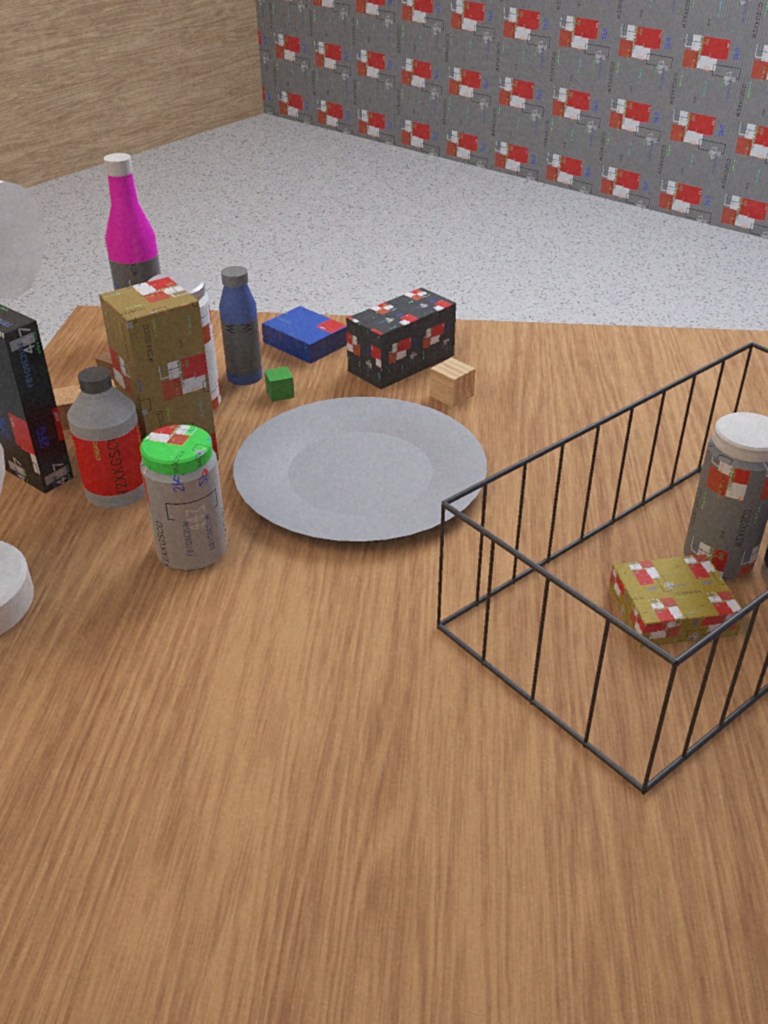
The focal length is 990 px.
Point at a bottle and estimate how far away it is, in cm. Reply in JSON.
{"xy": [106, 441], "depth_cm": 94.0}
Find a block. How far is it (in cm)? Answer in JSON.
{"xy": [452, 382], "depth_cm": 111.9}
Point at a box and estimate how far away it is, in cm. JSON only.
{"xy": [160, 355], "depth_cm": 94.7}
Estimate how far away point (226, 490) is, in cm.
101.0
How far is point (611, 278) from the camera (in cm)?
303.7
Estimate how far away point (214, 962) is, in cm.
61.4
